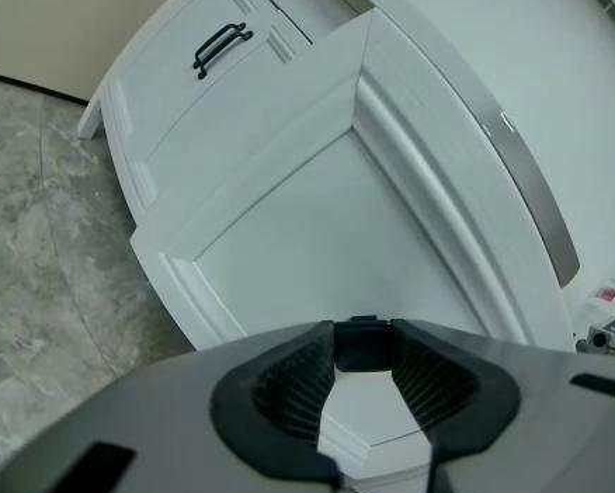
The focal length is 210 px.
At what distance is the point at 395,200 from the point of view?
269 mm

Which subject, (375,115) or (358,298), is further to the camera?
(358,298)

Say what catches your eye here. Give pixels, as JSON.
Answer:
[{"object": "black handle", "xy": [362, 344]}, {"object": "white countertop", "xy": [545, 45]}]

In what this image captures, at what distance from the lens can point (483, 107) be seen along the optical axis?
16.8 cm

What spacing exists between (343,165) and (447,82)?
0.594 feet

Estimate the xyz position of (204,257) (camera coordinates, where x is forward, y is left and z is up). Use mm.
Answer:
(381, 184, -22)

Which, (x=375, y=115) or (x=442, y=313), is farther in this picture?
(x=442, y=313)

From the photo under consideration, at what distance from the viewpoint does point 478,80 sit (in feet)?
0.528

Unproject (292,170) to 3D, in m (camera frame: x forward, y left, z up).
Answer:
(0.305, 0.024, 0.111)

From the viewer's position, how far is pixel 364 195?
282 mm

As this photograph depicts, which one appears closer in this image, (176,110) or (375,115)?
(375,115)

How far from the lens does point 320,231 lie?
31.2cm

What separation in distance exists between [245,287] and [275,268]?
7.1cm

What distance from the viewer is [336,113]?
26.3 centimetres

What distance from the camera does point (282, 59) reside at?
0.874ft

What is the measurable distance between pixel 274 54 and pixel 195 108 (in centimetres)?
16.4

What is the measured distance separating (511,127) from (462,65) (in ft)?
0.344

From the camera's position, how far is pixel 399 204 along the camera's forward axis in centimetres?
26.9
